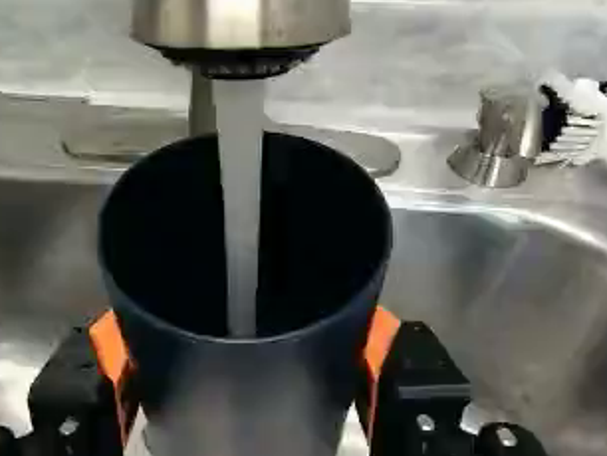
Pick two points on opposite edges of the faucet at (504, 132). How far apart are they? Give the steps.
Actual size ≈ 7.1 cm
Opposite edges: (480, 184), (527, 86)
Size in pixels = √((527 - 480)² + (184 - 86)²) = 109 px
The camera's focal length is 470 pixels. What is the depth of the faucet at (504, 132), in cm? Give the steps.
Depth = focal length · actual size / size in pixels = 470 · 7.1 / 109 = 30.6 cm
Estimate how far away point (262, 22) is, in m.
0.095
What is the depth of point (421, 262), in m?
0.346
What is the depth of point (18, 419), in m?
0.413
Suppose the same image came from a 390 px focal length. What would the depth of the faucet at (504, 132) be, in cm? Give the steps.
Depth = focal length · actual size / size in pixels = 390 · 7.1 / 109 = 25.4 cm
